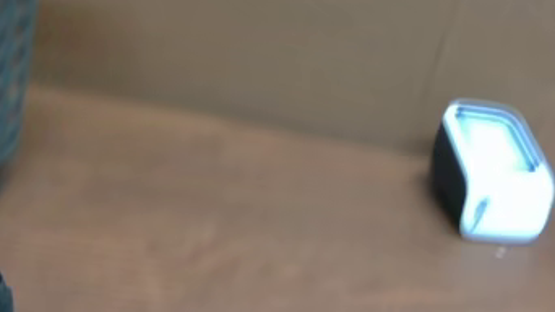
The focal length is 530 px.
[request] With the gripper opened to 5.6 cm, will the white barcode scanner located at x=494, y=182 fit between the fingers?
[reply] No.
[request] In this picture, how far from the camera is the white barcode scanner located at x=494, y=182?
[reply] 483 mm or so.
